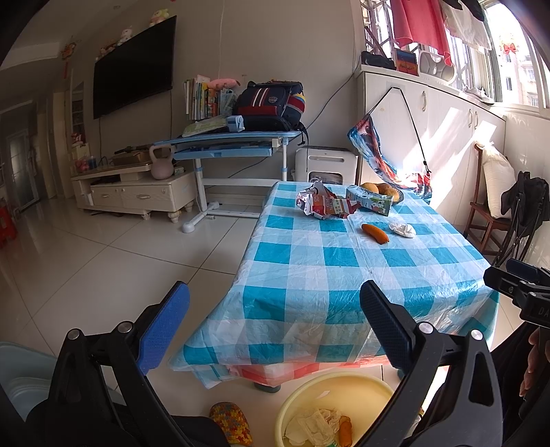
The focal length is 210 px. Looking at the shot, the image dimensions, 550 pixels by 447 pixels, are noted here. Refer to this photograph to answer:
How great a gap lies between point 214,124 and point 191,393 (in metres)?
1.242

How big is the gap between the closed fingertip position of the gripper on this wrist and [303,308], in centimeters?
15.1

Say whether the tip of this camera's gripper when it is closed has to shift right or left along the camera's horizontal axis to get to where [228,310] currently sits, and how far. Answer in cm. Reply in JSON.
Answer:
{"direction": "left", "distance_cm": 6.2}

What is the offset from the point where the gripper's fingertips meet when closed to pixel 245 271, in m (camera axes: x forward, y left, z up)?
(0.175, 0.042, -0.036)

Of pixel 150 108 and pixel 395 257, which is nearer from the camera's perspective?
pixel 395 257

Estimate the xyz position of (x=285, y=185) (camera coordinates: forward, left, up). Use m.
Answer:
(0.672, -0.037, 0.121)

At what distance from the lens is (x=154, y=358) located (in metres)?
0.066

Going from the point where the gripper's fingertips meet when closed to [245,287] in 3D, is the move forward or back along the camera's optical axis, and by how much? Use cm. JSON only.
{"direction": "forward", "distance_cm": 14.5}

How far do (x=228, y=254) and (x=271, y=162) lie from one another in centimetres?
70.8

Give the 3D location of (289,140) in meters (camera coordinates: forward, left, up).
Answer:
(1.261, -0.098, 0.518)

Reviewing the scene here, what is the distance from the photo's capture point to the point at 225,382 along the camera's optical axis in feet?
1.590

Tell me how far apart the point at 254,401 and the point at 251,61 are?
5.817 ft

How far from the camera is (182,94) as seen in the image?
133.2 cm

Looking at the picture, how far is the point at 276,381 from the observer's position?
1.123ft

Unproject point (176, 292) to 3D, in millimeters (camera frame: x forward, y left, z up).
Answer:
(96, 50, -36)

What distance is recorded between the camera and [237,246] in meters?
1.162

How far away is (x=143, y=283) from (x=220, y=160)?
1029mm

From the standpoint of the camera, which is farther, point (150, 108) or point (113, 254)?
point (150, 108)

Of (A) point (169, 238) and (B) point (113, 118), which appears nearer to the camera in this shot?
(A) point (169, 238)

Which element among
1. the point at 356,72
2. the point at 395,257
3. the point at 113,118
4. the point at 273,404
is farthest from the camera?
the point at 113,118

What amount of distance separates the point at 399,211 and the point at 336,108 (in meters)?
1.007

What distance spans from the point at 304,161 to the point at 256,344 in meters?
1.043

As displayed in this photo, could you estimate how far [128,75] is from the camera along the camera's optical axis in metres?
1.233

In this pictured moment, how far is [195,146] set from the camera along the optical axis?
3.541 feet

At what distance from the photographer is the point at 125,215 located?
1.550 m

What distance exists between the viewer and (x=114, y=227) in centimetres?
135.9

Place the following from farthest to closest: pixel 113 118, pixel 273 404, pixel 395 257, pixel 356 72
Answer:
pixel 113 118
pixel 356 72
pixel 273 404
pixel 395 257
